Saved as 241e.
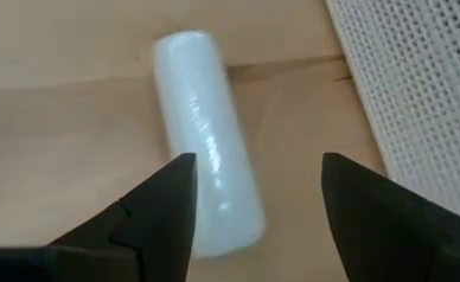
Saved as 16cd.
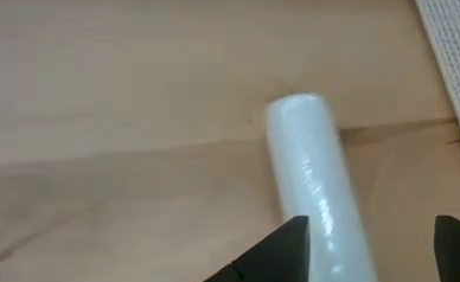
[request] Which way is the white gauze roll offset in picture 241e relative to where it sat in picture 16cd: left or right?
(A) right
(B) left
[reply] (B) left
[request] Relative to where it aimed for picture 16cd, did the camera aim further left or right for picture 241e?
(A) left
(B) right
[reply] (B) right
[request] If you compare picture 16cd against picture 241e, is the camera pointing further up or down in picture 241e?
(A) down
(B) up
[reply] (A) down
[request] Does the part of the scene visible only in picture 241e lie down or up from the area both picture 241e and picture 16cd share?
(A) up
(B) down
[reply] (B) down
